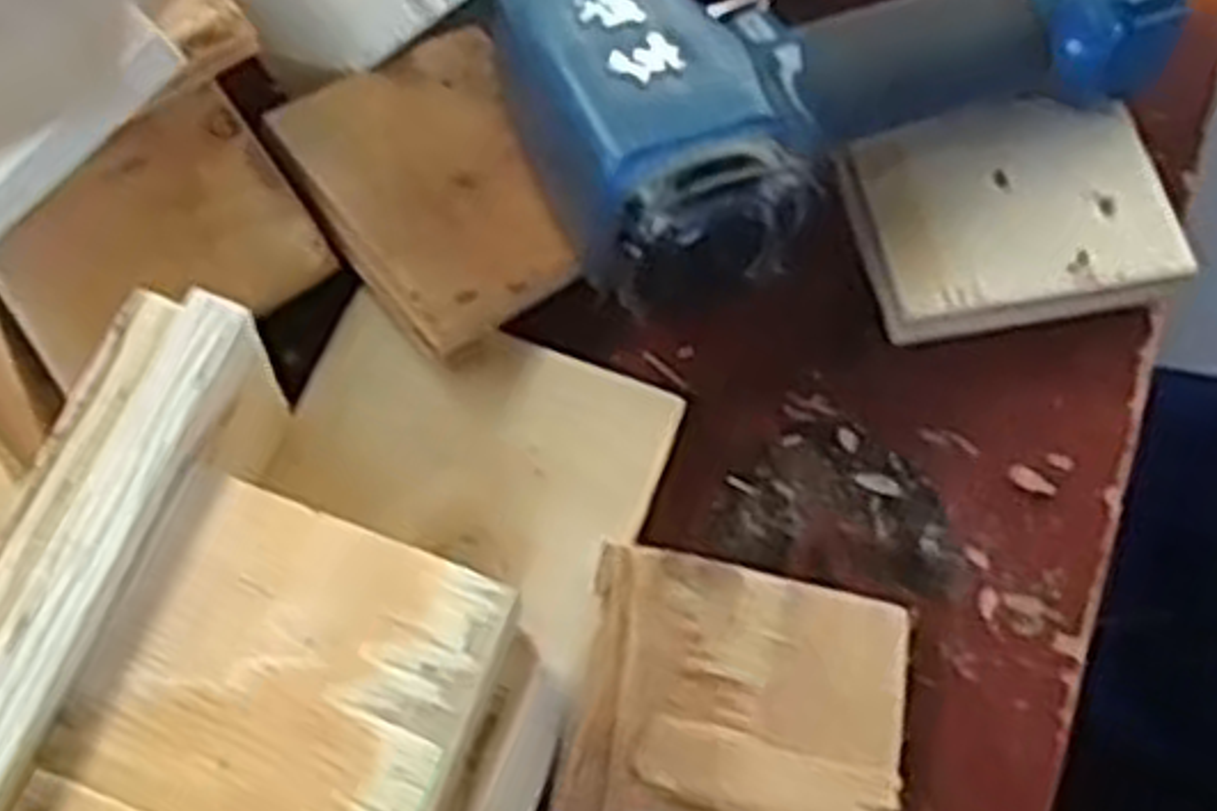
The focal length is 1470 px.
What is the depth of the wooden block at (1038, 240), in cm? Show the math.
Endpoints: (855, 245), (1167, 191)
True size ≈ 9.8 cm
Size in the image = √((1167 − 855)² + (245 − 191)²) = 317 px
Distance = focal length × true size / size in the image = 1470 × 9.8 / 317 = 45.4 cm
